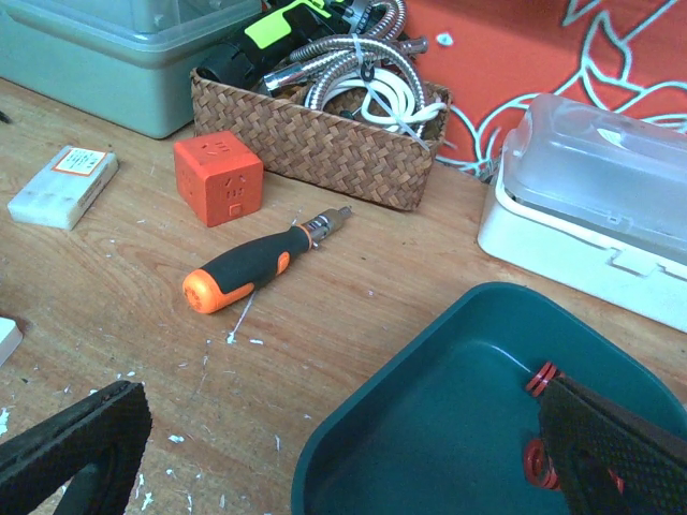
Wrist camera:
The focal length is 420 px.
The arm's lateral step to align the jaws with the orange-handled screwdriver is 7.6 cm left.
From the fingertips, the distance to the small red spring at (535, 383) comes to 26.5 cm.
Along the gripper's pointing direction, the orange-handled screwdriver lies ahead of the fingertips by 20.9 cm.
Along the gripper's pointing direction, the wicker basket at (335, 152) lies ahead of the fingertips by 34.9 cm.
The sideways correction needed to align the end effector with the wicker basket is 1.2 cm left.
